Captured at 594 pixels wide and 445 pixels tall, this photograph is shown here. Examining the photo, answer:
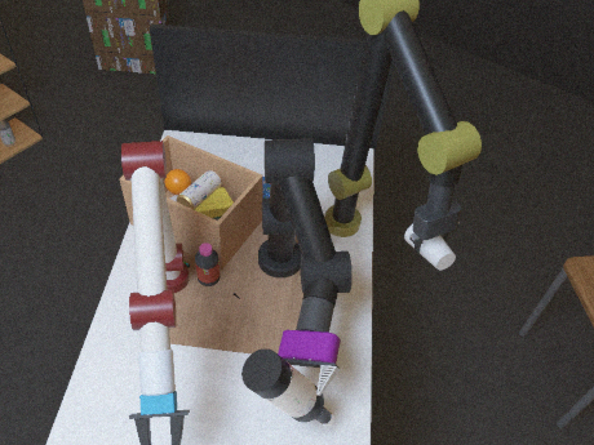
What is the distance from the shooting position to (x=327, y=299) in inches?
44.71

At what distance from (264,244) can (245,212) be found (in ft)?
0.320

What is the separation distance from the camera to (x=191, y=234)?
4.615 feet

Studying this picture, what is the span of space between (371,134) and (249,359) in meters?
0.605

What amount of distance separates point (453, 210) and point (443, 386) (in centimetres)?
121.2

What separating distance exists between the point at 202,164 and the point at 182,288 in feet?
1.133

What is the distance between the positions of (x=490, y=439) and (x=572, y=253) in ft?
3.400

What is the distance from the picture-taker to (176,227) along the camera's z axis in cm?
142.4

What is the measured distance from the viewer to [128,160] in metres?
0.999

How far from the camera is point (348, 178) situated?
141.2cm

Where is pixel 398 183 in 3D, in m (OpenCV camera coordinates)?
(0.502, -0.191, 2.912)

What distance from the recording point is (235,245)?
1.465 m

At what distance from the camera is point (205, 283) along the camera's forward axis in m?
1.398

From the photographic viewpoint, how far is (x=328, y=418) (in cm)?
114.6

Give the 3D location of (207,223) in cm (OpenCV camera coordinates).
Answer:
(-21.3, 0.3, 134.2)

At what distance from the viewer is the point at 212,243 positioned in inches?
54.57

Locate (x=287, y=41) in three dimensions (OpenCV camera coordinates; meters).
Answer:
(-0.028, -0.493, 1.590)

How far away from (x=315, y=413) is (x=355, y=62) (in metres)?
0.986
